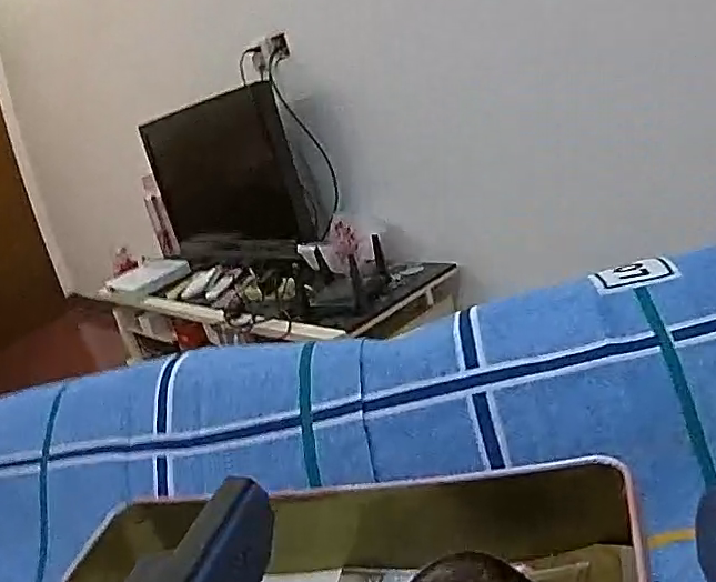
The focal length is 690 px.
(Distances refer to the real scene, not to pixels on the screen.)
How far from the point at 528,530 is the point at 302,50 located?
1.696 m

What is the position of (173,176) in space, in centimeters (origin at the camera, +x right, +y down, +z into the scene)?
(-62.4, -37.9, 220.7)

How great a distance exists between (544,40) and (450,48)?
9.44 inches

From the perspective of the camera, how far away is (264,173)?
1.825 metres

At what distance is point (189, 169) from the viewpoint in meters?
2.120

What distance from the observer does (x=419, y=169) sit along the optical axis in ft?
5.247

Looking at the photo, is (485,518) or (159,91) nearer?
(485,518)

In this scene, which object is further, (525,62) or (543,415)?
(525,62)

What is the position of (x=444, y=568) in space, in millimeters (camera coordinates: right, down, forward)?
(25, 87, 200)

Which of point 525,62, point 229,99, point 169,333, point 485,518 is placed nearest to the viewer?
point 485,518

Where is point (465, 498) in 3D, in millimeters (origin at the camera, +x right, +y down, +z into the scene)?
(35, 70, 220)

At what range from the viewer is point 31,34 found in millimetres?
3337

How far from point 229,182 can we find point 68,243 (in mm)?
2543

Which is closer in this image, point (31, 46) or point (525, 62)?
point (525, 62)

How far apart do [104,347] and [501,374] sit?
3577 mm

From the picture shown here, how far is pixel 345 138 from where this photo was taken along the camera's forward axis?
1749 mm

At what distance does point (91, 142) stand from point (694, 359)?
3.299 m

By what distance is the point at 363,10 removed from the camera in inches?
60.27

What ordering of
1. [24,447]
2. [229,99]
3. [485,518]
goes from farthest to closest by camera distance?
[229,99]
[24,447]
[485,518]

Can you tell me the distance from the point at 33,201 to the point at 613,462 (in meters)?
4.734

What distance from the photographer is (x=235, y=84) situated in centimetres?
203.0

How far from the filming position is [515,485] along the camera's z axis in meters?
0.213

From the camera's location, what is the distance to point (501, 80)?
133.5cm
